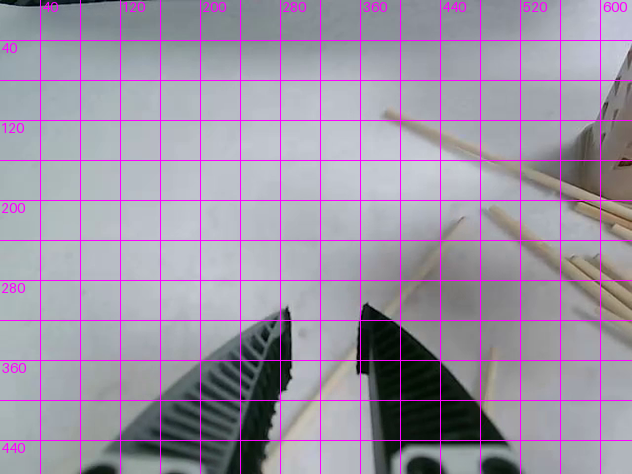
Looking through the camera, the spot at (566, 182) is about 10.0 in away.
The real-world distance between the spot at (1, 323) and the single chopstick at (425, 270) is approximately 9.0 in.
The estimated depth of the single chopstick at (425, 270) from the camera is 9.1 in.
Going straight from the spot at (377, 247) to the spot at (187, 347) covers 4.4 in.
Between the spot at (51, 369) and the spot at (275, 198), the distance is 5.8 in.
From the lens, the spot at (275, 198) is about 10.6 in away.
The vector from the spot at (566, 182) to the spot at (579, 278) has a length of 2.5 in.
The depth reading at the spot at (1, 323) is 9.5 in.
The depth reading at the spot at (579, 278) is 8.6 in.
